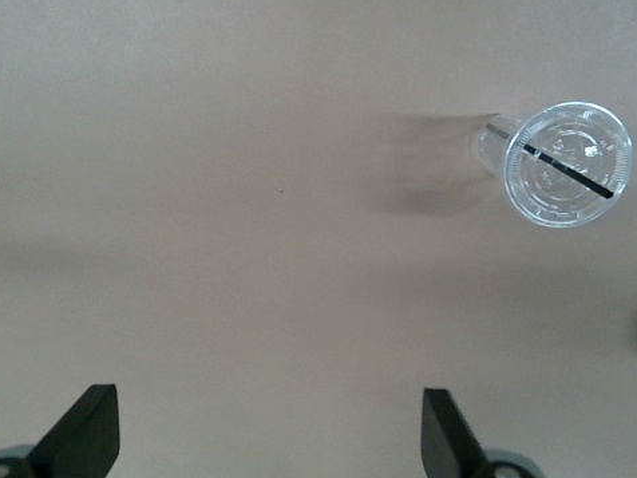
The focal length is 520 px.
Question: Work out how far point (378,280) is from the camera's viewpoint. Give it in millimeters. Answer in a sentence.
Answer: From the lens, point (378,280) is about 577mm away.

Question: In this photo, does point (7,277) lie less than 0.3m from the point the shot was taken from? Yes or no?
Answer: No.

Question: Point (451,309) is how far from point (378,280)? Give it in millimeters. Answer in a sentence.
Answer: The real-world distance between point (378,280) and point (451,309) is approximately 91mm.

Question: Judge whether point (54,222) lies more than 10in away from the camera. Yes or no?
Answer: Yes.

